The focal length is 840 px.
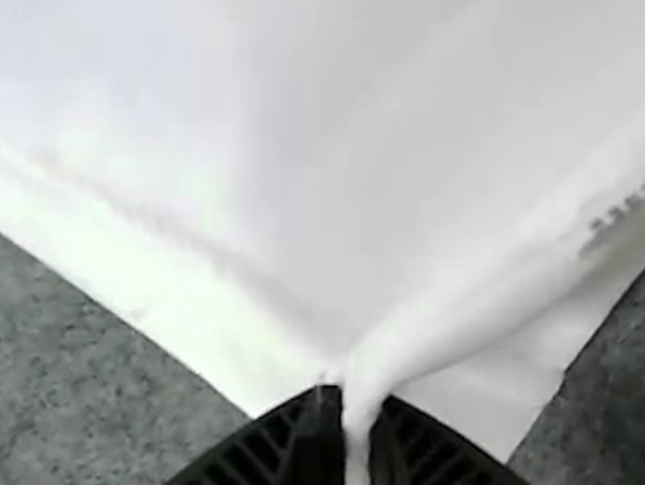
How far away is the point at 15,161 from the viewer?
0.483ft

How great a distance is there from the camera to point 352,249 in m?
0.138

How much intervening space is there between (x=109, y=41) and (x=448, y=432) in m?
0.081

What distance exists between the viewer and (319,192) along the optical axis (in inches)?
5.42

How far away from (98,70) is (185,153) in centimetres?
1.9

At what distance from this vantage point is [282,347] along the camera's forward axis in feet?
0.467

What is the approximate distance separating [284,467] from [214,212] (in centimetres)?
5.1

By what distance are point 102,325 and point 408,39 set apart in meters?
0.073

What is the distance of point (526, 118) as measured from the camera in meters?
0.128

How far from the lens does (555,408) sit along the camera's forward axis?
13.9 cm

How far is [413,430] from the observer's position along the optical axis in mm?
117

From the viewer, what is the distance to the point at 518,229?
130 millimetres

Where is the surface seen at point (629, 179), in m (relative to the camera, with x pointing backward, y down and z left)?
(-0.123, -0.009, -0.046)

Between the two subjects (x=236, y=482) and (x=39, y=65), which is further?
(x=39, y=65)

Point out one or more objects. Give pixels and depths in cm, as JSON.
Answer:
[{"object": "white shirt", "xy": [369, 65], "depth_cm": 13.1}]

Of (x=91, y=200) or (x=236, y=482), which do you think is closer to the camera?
(x=236, y=482)

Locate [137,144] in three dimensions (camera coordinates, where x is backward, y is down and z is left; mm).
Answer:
(-142, -16, 30)
